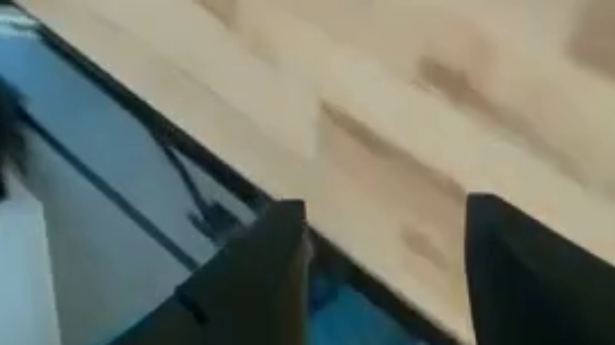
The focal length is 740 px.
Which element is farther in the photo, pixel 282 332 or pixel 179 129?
pixel 179 129

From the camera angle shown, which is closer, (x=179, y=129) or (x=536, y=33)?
(x=536, y=33)

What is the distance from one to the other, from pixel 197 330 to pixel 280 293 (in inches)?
0.45

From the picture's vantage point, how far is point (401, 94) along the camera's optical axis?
0.370m

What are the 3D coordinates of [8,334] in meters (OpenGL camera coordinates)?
(-1.380, -0.742, -3.515)

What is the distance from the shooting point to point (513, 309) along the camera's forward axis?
0.279ft

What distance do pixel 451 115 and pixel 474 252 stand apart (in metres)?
0.261

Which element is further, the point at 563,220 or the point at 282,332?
the point at 563,220

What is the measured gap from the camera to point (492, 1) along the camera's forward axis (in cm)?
30.9

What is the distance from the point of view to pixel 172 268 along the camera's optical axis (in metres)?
2.620

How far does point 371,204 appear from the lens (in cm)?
42.1

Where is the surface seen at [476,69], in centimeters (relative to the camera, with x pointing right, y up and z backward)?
(7.6, 4.7, -33.1)

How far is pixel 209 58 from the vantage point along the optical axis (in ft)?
1.541

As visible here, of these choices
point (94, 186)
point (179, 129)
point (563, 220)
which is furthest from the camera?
point (94, 186)

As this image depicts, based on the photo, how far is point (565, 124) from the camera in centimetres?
31.2

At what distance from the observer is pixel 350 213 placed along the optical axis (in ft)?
1.438

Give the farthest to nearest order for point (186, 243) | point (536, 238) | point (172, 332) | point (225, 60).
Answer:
1. point (186, 243)
2. point (225, 60)
3. point (536, 238)
4. point (172, 332)

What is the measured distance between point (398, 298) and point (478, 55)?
169 millimetres

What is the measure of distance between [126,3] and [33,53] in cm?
18.6

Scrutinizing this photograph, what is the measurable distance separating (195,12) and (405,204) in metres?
0.179

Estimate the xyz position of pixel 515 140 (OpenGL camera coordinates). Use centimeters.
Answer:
(9.4, 1.5, -33.3)

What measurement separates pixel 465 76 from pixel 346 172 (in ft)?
0.359

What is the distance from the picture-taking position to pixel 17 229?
10.763 ft
